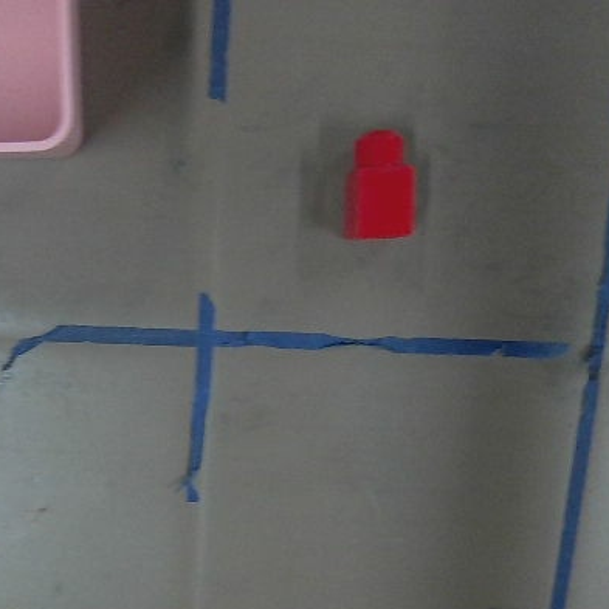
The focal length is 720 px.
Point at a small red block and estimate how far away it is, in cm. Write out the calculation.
Pixel: (381, 178)
Edge pixels: (379, 130), (379, 237)
Span in the image = 237 - 130 = 107 px
Real span ≈ 5.8 cm
Distance from the camera = focal length * real span / span in the image = 720 * 5.8 / 107 = 39.0 cm
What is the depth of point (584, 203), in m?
0.414
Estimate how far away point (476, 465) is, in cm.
44.1
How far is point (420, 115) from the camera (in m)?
0.403
